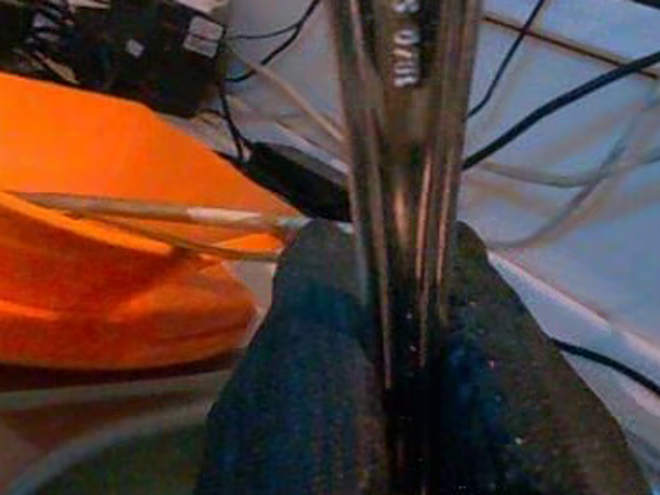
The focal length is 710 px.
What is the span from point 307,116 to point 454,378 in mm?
611

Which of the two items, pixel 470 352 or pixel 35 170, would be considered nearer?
pixel 470 352

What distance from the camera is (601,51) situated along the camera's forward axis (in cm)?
46.0

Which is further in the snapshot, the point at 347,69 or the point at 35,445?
the point at 35,445

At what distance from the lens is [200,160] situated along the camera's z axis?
366 millimetres

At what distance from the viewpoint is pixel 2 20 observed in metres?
0.54

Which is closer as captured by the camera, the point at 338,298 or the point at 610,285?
the point at 338,298

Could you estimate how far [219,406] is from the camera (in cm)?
6.6

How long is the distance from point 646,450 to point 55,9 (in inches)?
24.68

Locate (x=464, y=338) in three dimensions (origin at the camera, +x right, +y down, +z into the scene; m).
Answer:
(0.013, 0.009, 0.070)

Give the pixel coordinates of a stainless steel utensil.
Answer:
[393, 11]

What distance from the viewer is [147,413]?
0.26 m

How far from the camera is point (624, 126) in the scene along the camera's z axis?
0.46m

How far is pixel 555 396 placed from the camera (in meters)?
0.06

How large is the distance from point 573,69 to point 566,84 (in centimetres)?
1.2

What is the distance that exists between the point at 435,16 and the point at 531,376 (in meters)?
0.03

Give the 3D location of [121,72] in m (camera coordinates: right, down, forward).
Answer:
(-0.201, -0.168, 0.668)

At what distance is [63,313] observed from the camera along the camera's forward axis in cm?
26.6
